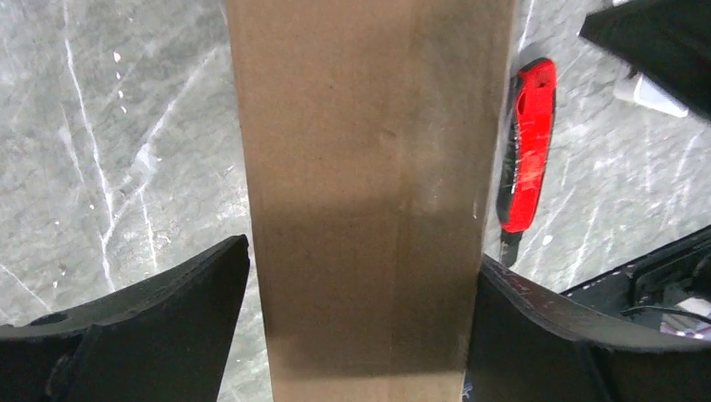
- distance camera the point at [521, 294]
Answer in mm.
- Approximately 92 millimeters
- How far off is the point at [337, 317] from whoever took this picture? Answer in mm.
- Approximately 114 millimeters
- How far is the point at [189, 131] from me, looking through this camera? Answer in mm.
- Approximately 261 millimeters
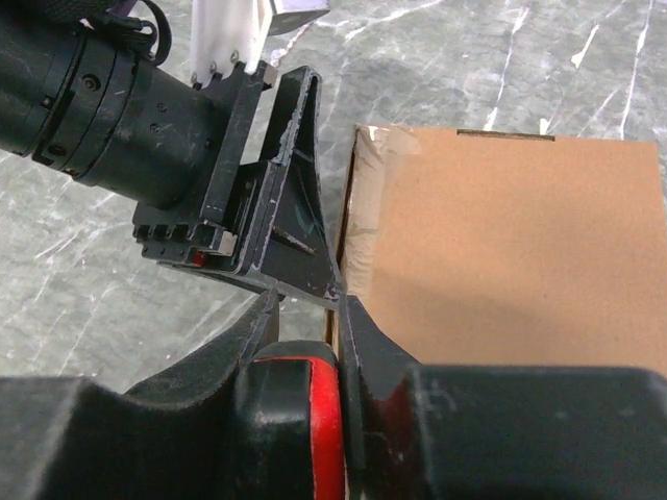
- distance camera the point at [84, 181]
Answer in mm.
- Approximately 180 millimeters
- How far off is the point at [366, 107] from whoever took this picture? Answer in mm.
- Approximately 369 millimeters
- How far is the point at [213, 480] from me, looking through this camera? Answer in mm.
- Approximately 66 millimeters
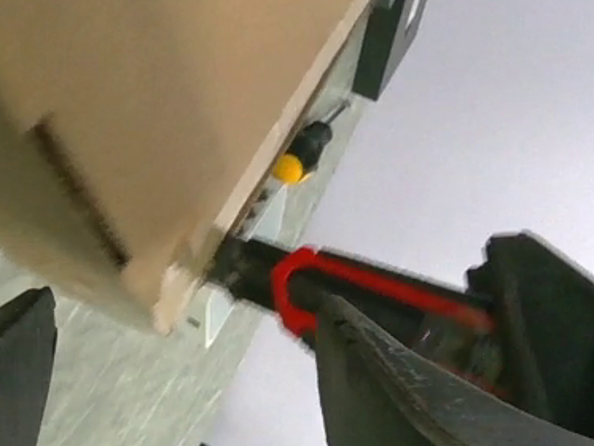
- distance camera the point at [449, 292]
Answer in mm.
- Approximately 205 millimeters
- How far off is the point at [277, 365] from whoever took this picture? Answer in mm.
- Approximately 797 millimeters
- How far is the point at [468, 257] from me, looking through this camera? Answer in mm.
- Approximately 784 millimeters
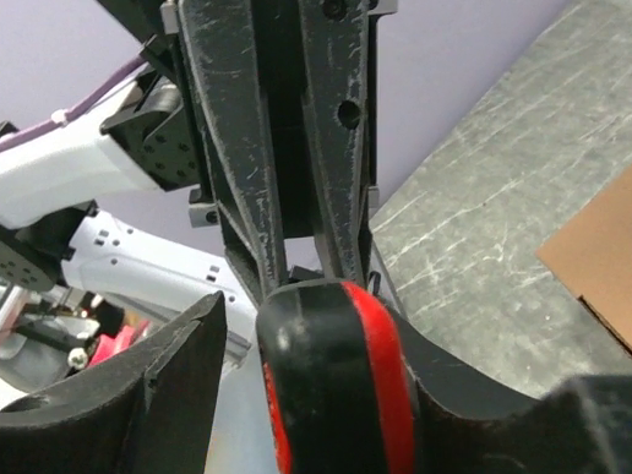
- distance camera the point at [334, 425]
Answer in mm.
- Approximately 65 millimeters
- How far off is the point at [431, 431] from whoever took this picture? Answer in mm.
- Approximately 68 millimeters
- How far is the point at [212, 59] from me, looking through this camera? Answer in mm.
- Approximately 163 millimeters
